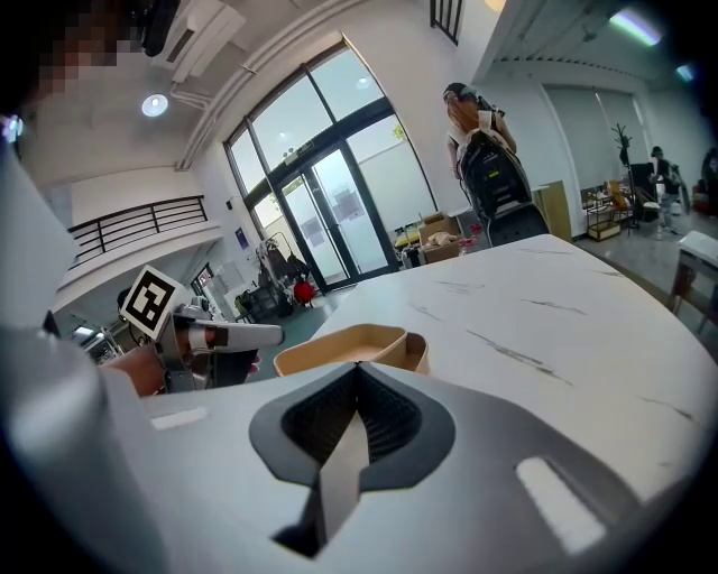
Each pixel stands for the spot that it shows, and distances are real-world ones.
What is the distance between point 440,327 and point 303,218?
3.38 meters

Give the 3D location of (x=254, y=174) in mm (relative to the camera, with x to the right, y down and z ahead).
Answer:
(-2364, -2391, 3071)

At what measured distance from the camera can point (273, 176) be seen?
2.88 metres

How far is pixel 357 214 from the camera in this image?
9.200ft

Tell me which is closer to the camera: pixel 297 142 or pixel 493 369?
pixel 493 369

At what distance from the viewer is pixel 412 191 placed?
2.41 m

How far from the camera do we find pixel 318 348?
0.797 ft

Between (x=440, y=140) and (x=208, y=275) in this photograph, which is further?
(x=208, y=275)

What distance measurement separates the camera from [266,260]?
3.18 m

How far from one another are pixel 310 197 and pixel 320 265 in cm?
133.9

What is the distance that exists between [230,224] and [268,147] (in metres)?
1.98

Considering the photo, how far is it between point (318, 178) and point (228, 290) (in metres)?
3.52

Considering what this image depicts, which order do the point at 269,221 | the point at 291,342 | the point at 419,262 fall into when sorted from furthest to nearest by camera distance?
the point at 269,221 > the point at 291,342 > the point at 419,262

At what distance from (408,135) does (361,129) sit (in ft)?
2.71

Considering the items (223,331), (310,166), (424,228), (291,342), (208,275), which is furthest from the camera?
(208,275)

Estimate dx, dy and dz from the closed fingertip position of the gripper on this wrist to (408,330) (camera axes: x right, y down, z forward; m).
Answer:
(0.101, 0.042, 0.205)

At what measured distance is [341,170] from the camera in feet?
8.47

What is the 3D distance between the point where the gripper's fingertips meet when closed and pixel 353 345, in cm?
18.9

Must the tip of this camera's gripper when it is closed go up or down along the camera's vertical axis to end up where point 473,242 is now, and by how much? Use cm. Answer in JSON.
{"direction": "up", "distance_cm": 41.2}

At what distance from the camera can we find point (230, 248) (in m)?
3.67

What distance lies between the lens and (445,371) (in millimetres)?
196

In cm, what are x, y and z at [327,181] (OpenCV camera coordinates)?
(-57.9, -177.2, 272.7)

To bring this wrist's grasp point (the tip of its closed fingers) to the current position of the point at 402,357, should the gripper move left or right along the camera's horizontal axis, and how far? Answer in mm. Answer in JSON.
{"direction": "right", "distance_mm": 64}

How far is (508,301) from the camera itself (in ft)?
0.81

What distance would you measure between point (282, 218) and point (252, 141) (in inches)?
74.42

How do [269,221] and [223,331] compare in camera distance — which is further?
[269,221]

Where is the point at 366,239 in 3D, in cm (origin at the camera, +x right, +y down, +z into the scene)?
(11.6, -73.3, 293.1)
